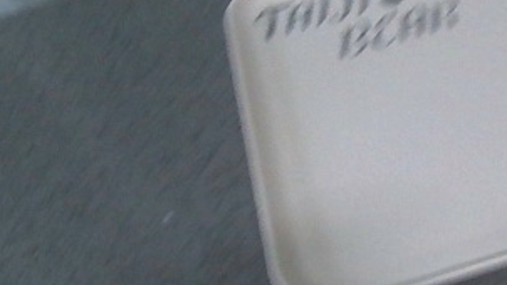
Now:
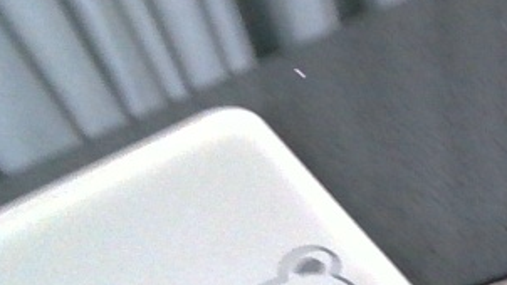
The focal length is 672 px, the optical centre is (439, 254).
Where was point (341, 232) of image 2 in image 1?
out of view
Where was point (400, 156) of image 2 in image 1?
out of view
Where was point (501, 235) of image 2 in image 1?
out of view
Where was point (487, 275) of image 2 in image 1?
out of view
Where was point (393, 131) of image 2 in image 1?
out of view
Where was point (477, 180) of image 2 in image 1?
out of view
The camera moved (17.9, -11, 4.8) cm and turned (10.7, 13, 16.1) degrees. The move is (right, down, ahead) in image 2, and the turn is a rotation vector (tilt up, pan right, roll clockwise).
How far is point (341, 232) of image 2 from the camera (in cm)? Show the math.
Match in image 1: out of view, so can't triangulate
Depth ≈ 42.8 cm
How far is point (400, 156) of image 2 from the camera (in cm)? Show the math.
Match in image 1: out of view, so can't triangulate
Depth ≈ 47.0 cm
